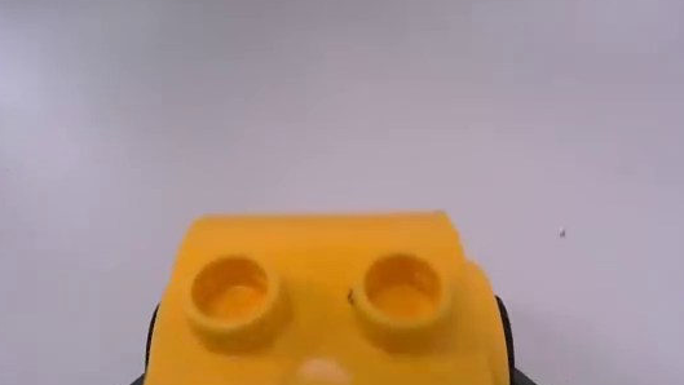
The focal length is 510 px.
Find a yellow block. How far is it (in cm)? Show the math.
Pixel: (321, 344)
Opposite edges: (148, 365), (507, 365)
Size in pixels = 507 − 148 = 359 px
True size ≈ 5.1 cm
Distance from the camera = focal length × true size / size in pixels = 510 × 5.1 / 359 = 7.2 cm
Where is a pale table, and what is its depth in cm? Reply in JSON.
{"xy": [327, 92], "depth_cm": 18.3}
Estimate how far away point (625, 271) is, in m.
0.125
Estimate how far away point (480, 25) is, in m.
0.205
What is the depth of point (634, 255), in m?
0.128
